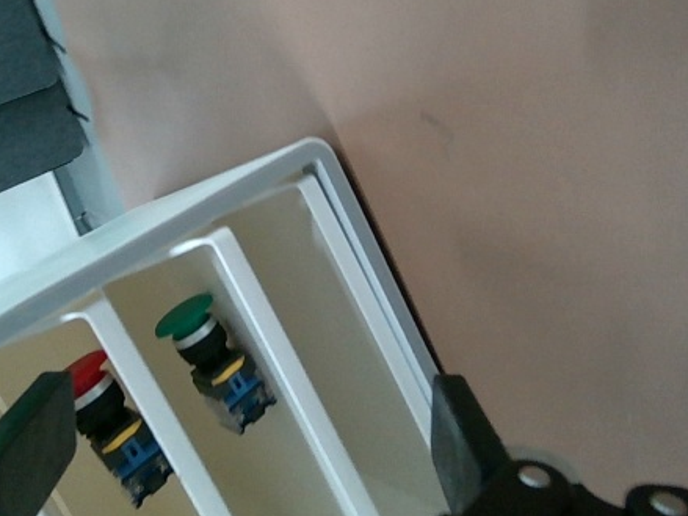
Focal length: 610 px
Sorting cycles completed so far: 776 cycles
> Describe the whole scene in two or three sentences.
A pale divided tray sits on a plain pinkish-beige surface, with push-button switches lying in separate compartments. Dark gripper parts show at the lower left and lower right edges. At the upper left there is a dark grey item beside something pale.
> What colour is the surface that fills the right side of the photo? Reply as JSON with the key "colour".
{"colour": "pinkish beige"}
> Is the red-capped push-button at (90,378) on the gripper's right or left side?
left
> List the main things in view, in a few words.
Divided tray, push-button switches, gripper parts, dark grey item
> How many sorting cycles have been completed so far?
776 cycles
